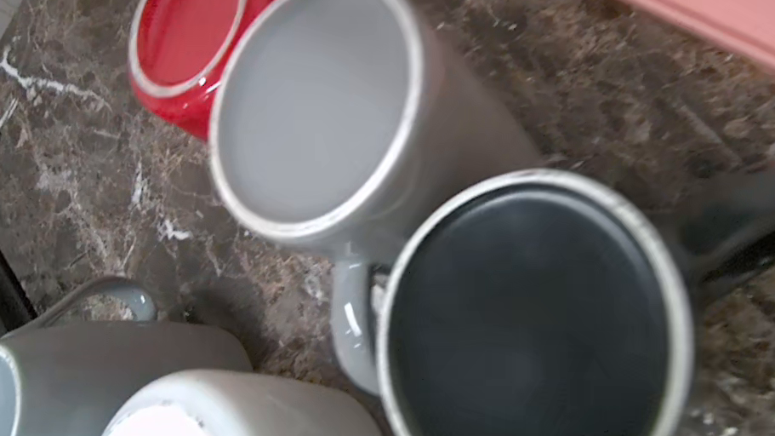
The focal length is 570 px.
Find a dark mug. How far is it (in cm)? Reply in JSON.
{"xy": [545, 294], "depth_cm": 13.9}
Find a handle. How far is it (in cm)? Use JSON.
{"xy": [749, 220], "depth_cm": 13.8}
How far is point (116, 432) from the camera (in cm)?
20.1
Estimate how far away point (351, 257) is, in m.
0.166
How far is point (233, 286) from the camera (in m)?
0.313
